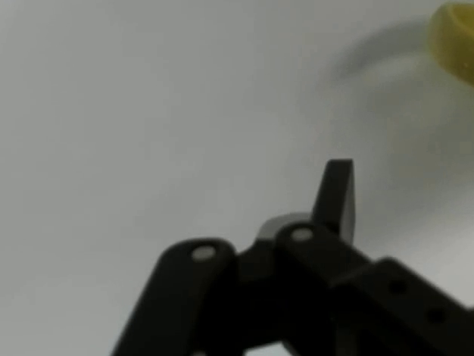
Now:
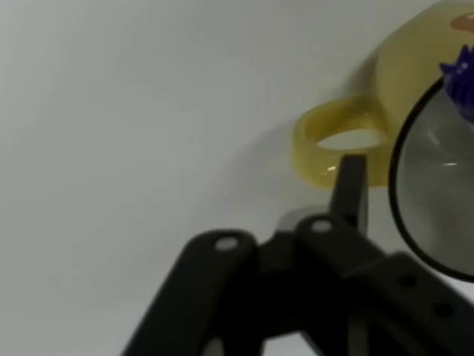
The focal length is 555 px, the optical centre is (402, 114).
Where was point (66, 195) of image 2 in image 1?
[169, 146]
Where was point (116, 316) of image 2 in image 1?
hidden
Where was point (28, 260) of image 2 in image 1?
[124, 206]
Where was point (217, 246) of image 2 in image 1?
on the gripper
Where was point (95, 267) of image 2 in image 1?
[187, 218]
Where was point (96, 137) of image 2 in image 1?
[206, 92]
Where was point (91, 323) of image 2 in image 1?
hidden
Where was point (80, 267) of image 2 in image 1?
[173, 218]
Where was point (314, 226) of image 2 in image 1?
on the gripper
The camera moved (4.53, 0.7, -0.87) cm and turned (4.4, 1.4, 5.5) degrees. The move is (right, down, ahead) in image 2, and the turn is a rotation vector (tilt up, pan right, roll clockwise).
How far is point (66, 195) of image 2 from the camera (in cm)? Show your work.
Same point in image 1: (169, 146)
Lens distortion: small
With the camera's turn undone = (169, 146) rotated by (-4.4, -1.4, -5.5) degrees = (157, 213)
Shift in x = 157 - 66 = 91 px
Pixels from centre = 157 - 402 = -245 px
Depth = (focal length × move right - pixels from centre × move ahead) / shift = (555 × 4.53 - (-245) × (-0.87)) / 91 = (2514.15 - 213.15) / 91 = 2301 / 91 = 25.3 cm
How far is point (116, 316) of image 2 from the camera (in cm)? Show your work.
Same point in image 1: hidden, so can't triangulate
Depth by eye ≈ 28.4 cm
